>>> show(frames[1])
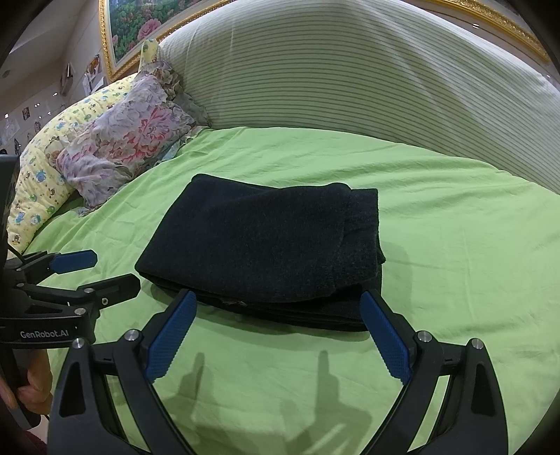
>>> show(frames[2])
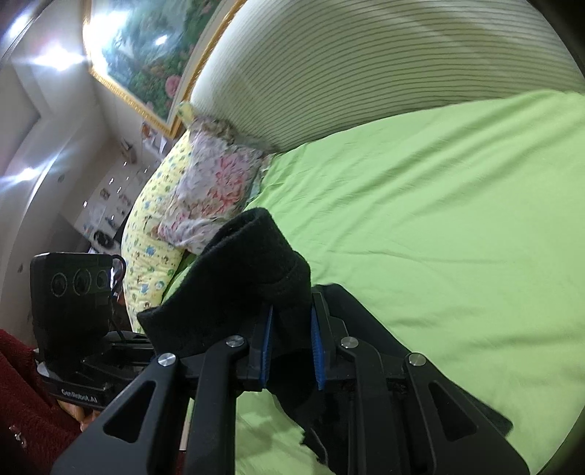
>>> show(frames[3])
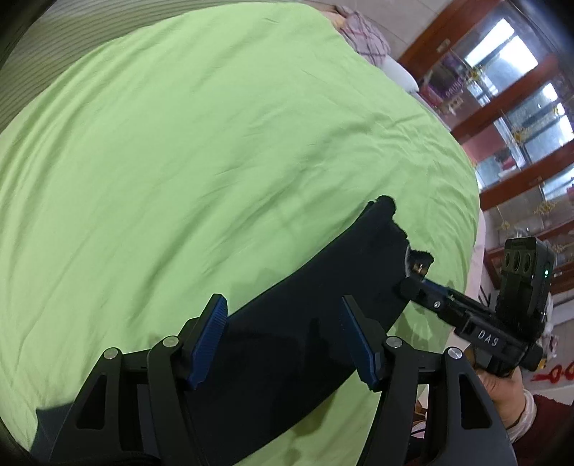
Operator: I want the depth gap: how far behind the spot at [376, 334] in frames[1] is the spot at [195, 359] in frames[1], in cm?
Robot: 6.5 cm
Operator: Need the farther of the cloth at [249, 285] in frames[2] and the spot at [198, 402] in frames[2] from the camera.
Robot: The cloth at [249, 285] in frames[2]
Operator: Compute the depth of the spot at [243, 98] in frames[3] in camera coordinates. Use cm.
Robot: 24.1 cm
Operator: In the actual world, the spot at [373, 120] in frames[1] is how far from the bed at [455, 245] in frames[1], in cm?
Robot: 25.5 cm
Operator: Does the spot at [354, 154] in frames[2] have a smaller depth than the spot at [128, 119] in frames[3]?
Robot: No
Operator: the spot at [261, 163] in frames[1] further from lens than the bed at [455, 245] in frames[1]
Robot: Yes
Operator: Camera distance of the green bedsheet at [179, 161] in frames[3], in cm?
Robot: 20.0 cm
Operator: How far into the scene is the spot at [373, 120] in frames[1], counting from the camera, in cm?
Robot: 32.0 cm
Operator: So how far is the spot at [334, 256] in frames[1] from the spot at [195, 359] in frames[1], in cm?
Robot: 14.9 cm
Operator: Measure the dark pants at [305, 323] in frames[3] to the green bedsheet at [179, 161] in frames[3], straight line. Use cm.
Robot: 19.7 cm
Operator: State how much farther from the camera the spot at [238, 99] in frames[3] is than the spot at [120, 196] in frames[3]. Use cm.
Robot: 6.4 cm
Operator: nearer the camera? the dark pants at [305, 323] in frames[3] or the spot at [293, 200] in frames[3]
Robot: The dark pants at [305, 323] in frames[3]
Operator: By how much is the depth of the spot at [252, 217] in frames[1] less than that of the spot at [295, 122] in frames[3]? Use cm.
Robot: 5.9 cm
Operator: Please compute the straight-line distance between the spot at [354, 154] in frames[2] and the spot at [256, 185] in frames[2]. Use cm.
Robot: 31.8 cm
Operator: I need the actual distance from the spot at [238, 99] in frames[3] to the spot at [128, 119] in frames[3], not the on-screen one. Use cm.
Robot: 14.5 cm
